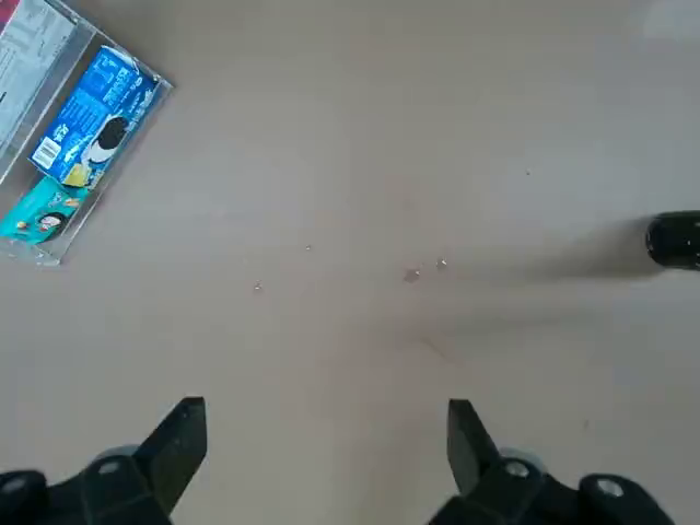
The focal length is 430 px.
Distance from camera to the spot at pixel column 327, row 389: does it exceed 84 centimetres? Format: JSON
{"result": false}

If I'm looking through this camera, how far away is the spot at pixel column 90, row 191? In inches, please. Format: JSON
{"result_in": 23.2}

